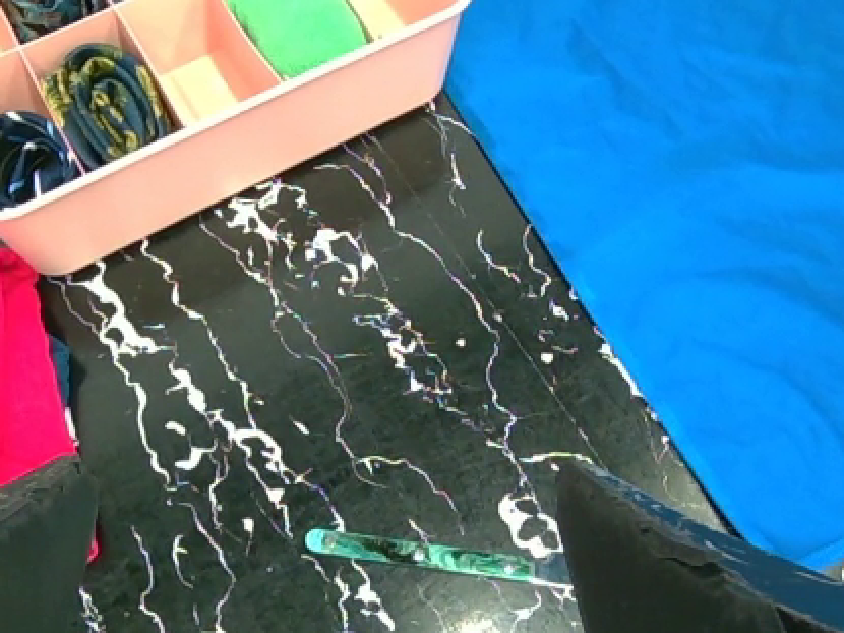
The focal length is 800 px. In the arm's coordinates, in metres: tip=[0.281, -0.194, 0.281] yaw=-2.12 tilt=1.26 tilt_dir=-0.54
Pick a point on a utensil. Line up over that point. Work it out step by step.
Utensil: pixel (430, 556)
Spot straight below the gripper: (346, 622)
Offset right in the image ~ 0.043 m
Offset up in the image ~ 0.032 m
Image right, in the arm's axes = (cos(yaw), sin(yaw)) = (cos(-2.12), sin(-2.12)) = (-0.522, -0.853)
Image up, in the arm's axes = (-sin(yaw), cos(yaw)) = (0.853, -0.522)
Move = offset right * image right + offset up * image up = 0.043 * (-0.522, -0.853) + 0.032 * (0.853, -0.522) = (0.005, -0.053) m
Target = tip + move = (0.281, -0.194) + (0.005, -0.053) = (0.286, -0.247) m
Length of the move = sqrt(0.005**2 + (-0.053)**2) = 0.053 m
Lined up before moving (within 0.02 m)? 0.053 >= 0.02, so no
